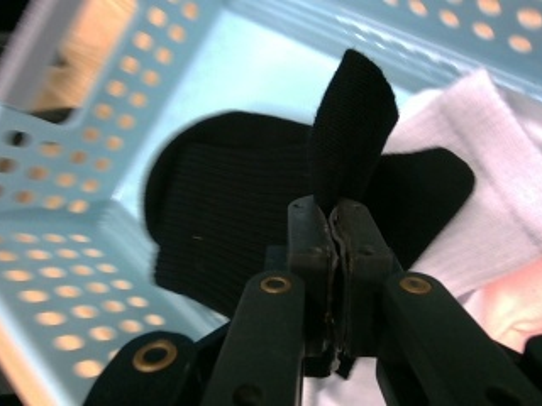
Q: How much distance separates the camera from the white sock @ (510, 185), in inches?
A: about 5.0 inches
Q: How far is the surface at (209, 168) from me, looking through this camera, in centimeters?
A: about 18.6 centimeters
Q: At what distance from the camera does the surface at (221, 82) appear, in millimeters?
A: about 221 millimeters
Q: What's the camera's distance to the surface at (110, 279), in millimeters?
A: about 203 millimeters
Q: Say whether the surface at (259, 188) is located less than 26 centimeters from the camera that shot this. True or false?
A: true
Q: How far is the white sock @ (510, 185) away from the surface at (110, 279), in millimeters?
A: about 194 millimeters
